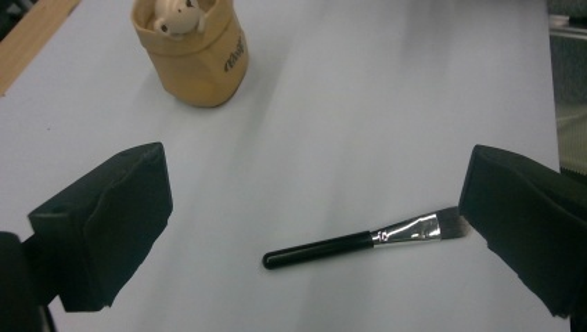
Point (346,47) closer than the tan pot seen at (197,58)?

No

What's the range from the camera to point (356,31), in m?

0.294

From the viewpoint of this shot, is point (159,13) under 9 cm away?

No

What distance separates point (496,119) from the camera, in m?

0.236

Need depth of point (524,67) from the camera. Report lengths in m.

0.254

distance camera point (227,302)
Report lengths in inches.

7.9

